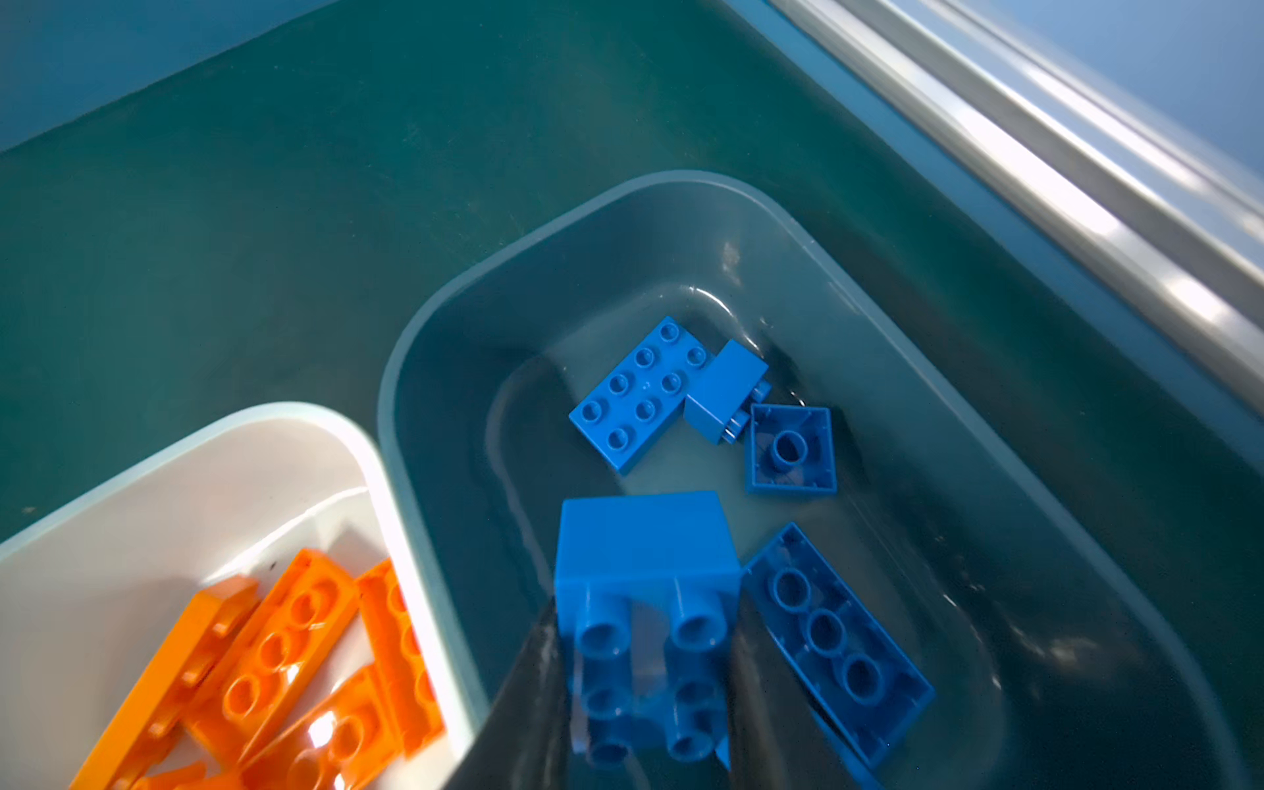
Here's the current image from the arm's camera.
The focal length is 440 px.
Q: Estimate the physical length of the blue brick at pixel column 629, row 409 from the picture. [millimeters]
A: about 62 millimeters
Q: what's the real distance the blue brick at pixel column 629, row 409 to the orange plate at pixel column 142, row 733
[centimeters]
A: about 20.4 centimeters
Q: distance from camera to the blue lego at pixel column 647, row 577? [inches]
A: about 2.8 inches
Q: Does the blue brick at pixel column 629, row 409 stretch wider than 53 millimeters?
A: no
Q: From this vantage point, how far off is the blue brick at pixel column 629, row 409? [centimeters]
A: about 19.1 centimeters
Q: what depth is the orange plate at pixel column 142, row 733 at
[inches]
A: about 6.2 inches
